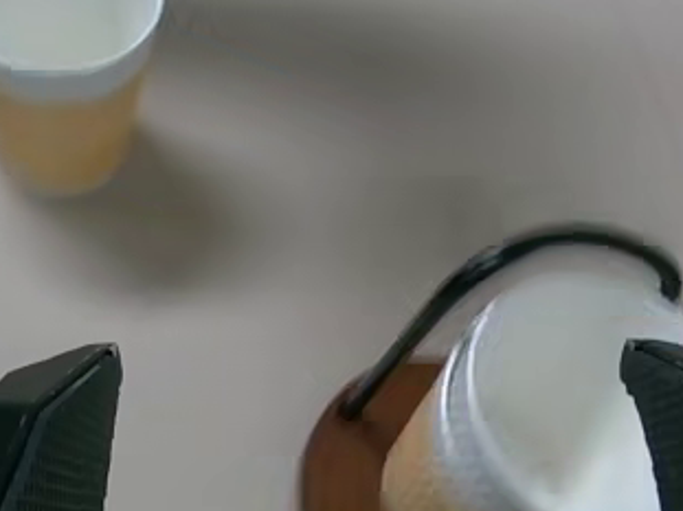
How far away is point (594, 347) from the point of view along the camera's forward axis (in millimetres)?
237

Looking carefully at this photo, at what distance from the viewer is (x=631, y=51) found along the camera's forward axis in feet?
1.49

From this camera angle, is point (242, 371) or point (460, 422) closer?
point (460, 422)

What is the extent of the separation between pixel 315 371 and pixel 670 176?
8.13 inches

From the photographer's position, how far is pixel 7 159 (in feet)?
1.04

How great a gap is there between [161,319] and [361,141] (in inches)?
4.81

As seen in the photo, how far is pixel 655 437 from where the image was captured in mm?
101

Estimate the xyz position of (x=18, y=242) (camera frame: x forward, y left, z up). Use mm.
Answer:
(318, 121, 5)

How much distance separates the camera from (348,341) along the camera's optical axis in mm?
336

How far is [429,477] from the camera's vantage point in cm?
24.1

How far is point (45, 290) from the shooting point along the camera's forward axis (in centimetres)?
31.2

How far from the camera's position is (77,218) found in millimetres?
329

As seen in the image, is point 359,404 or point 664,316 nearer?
point 664,316

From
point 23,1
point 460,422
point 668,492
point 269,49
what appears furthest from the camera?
point 269,49

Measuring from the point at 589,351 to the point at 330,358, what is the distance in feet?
0.39

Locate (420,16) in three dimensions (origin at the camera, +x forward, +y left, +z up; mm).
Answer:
(426, -38, 116)

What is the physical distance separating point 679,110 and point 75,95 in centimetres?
30.3

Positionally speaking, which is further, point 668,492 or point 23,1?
point 23,1

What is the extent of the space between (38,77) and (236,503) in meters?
0.16

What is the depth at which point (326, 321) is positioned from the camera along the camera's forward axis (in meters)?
0.34

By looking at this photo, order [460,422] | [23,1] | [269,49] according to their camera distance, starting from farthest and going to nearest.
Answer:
[269,49] > [23,1] > [460,422]

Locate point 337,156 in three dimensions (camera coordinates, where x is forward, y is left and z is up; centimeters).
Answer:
(37.4, 0.2, 4.2)
